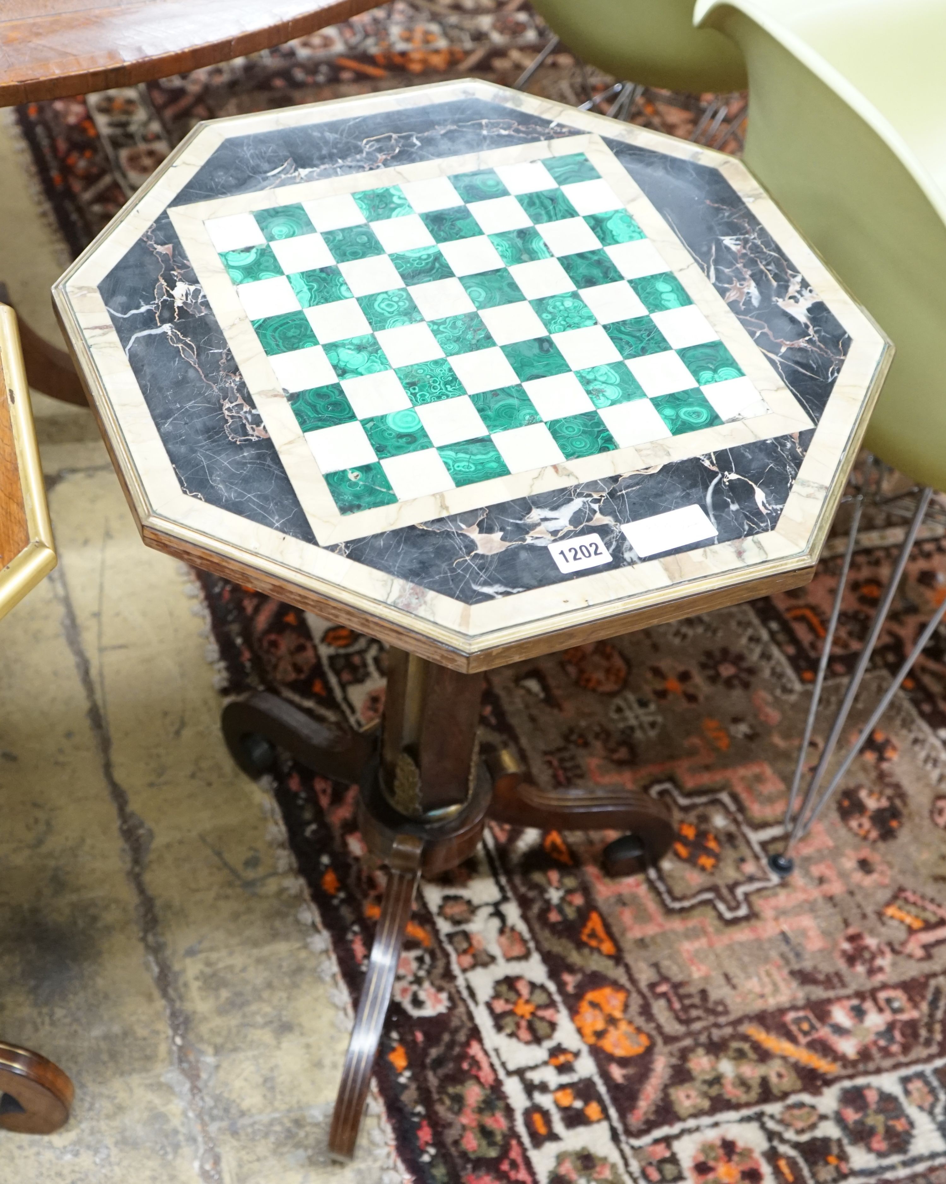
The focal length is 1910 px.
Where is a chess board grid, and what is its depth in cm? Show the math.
Pixel: (489, 345)
Edges: (214, 307), (773, 373)
Size in the image = sqrt((773 - 214)^2 + (373 - 307)^2) = 563 px
True size: about 40.1 cm
Depth = focal length * true size / size in the image = 1910 * 40.1 / 563 = 136.0 cm
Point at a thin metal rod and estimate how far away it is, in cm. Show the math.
Pixel: (860, 663)
Edges: (785, 851), (931, 489)
Size in the image = sqrt((931 - 785)^2 + (851 - 489)^2) = 390 px
True size: about 34.2 cm
Depth = focal length * true size / size in the image = 1910 * 34.2 / 390 = 167.5 cm
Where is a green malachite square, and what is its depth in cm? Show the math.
Pixel: (473, 461)
Edges: (440, 458), (505, 463)
Size in the image = sqrt((505 - 440)^2 + (463 - 458)^2) = 65 px
True size: about 4.3 cm
Depth = focal length * true size / size in the image = 1910 * 4.3 / 65 = 126.4 cm
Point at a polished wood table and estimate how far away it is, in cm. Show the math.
Pixel: (469, 422)
Edges: (370, 98), (610, 869)
Size in the image = sqrt((610 - 370)^2 + (869 - 98)^2) = 807 px
True size: about 57.1 cm
Depth = focal length * true size / size in the image = 1910 * 57.1 / 807 = 135.1 cm
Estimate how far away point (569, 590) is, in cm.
121.9
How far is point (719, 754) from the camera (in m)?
1.843
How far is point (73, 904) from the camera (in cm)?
167.0
